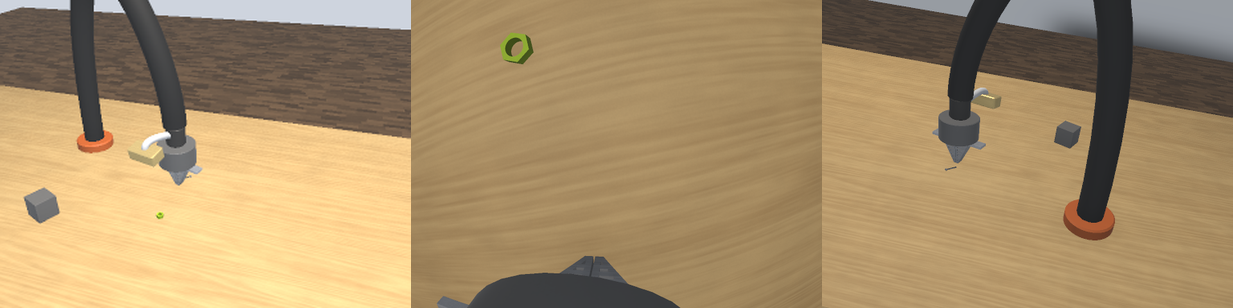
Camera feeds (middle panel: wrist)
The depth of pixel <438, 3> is 8.7cm.
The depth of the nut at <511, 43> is 9.2cm.
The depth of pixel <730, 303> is 12.8cm.
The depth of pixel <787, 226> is 11.6cm.
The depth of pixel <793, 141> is 10.6cm.
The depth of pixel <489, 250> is 11.6cm.
